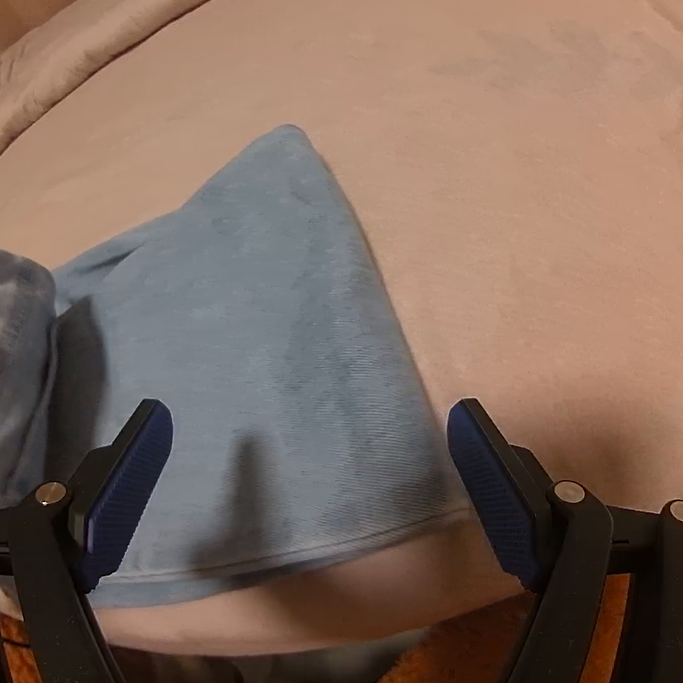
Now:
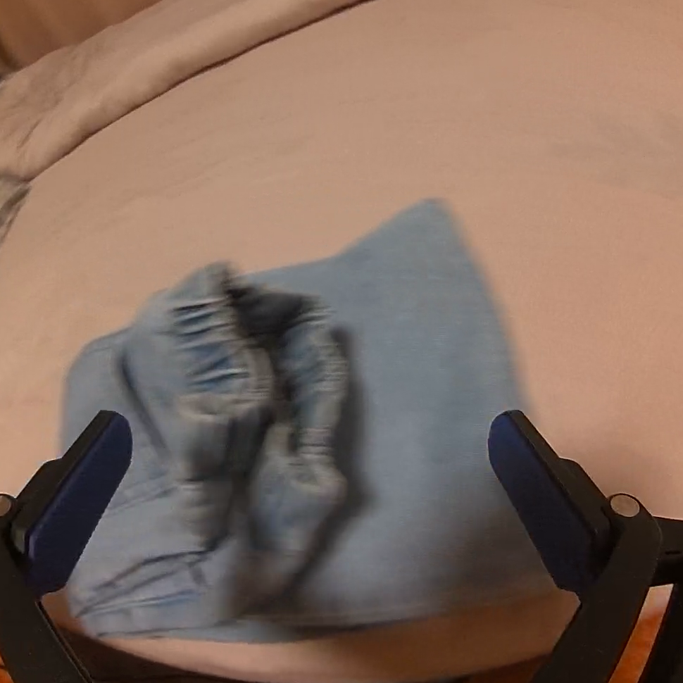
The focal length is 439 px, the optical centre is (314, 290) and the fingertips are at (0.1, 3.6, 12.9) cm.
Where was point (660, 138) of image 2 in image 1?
[554, 44]
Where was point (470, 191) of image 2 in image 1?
[342, 119]
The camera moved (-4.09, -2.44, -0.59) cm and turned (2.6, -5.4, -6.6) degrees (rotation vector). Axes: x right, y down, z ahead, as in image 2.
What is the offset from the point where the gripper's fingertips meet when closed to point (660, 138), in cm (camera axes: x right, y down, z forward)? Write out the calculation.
In image 1: (554, 44)
Lens distortion: too large to triangulate
Estimated depth ≈ 19.7 cm
Right of the camera ≈ 21.7 cm
Down from the camera ≈ -9.5 cm
Offset = (right, down, depth) - fingertips = (21.7, -9.5, 19.7) - (0.1, 3.6, 12.9) = (21.6, -13.1, 6.8) cm
Between the fingers? no
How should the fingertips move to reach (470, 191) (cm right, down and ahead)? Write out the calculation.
In image 1: (342, 119)
Lens distortion: too large to triangulate
Estimated depth ≈ 24.5 cm
Right of the camera ≈ 9.3 cm
Down from the camera ≈ -5.9 cm
Offset = (right, down, depth) - fingertips = (9.3, -5.9, 24.5) - (0.1, 3.6, 12.9) = (9.2, -9.5, 11.6) cm
Between the fingers? no
